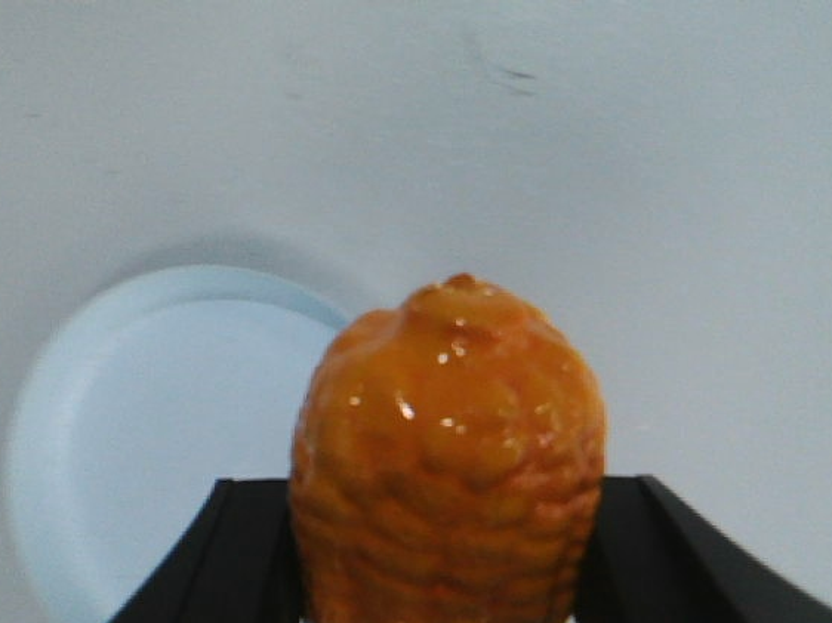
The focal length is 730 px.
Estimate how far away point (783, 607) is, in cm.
8.0
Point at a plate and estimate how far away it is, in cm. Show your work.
Position in the image: (166, 391)
Opposite edges: (14, 532), (306, 291)
Apparent size = √((306 − 14)² + (532 − 291)²) = 379 px
Real size ≈ 16.0 cm
Depth = focal length × real size / apparent size = 730 × 16.0 / 379 = 30.8 cm
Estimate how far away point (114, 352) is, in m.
0.304
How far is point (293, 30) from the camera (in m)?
0.292
